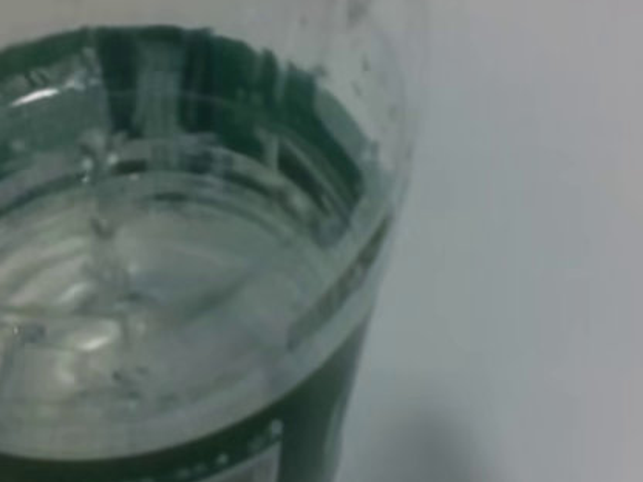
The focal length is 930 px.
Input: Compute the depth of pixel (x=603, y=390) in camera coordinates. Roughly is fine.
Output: 17cm
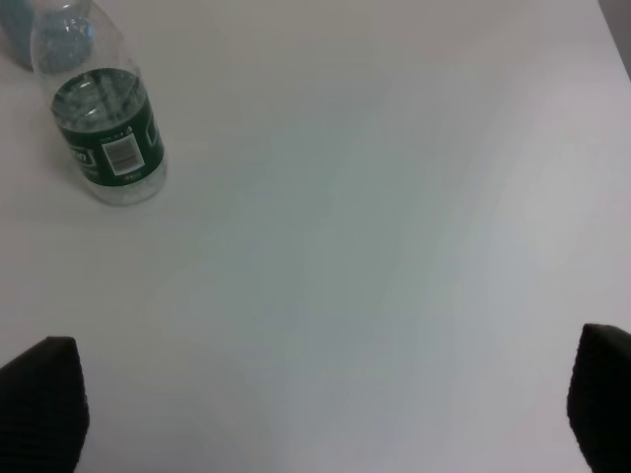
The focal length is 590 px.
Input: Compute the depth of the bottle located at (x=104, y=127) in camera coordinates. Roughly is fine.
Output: 34cm
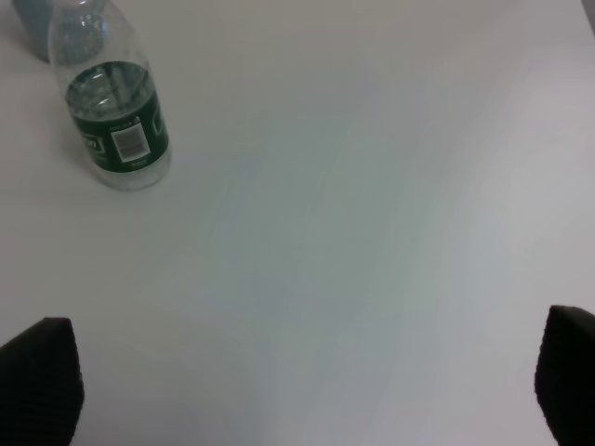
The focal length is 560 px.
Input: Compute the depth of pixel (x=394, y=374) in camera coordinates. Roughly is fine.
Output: 33cm
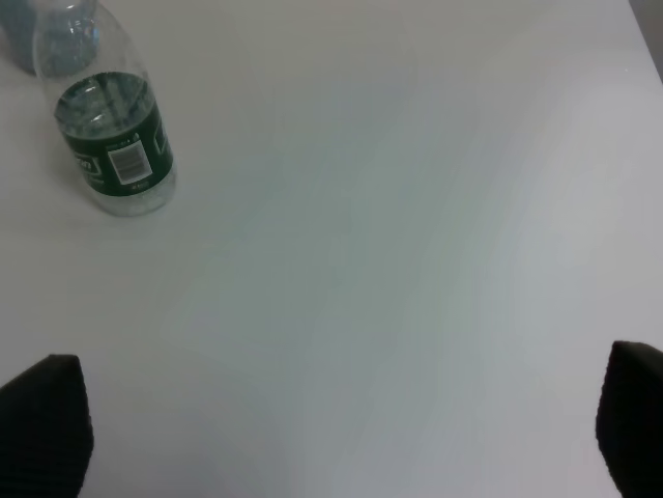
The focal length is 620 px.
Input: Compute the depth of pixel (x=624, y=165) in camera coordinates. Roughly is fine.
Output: 44cm
